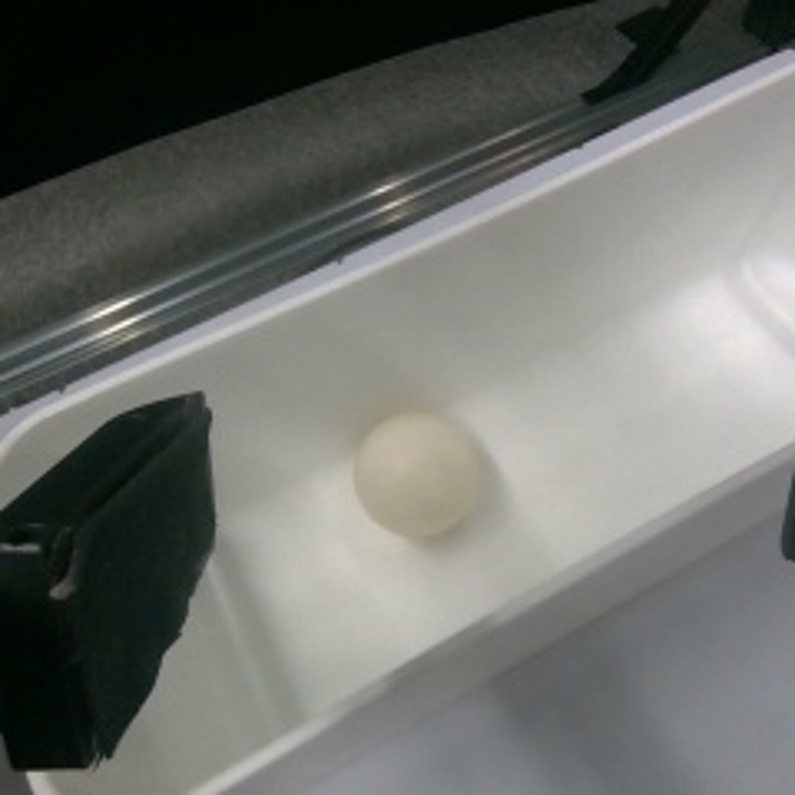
the cream-coloured ball near x=415, y=475 grasp width (cm)	4.4
the long white plastic bin near x=654, y=200 distance from viewpoint (cm)	22.9
the cream-coloured ball near x=415, y=475 distance from the long white plastic bin near x=654, y=200 (cm)	11.8
distance from camera to the cream-coloured ball near x=415, y=475 (cm)	24.3
